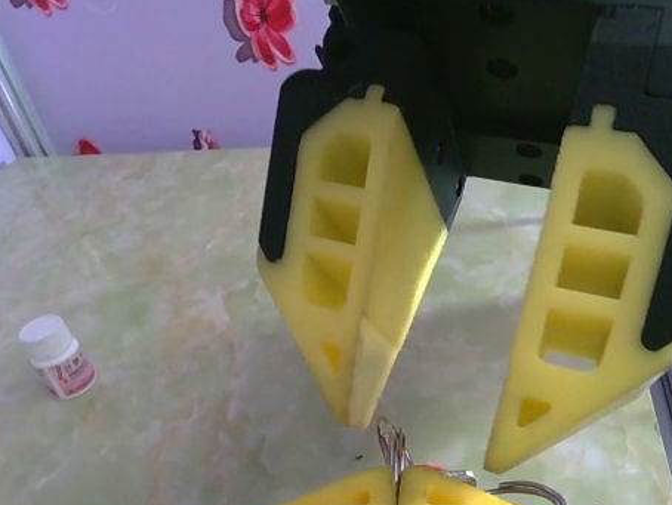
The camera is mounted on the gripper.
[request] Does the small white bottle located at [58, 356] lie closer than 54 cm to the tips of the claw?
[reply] yes
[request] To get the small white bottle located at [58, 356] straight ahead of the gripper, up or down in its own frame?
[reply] down
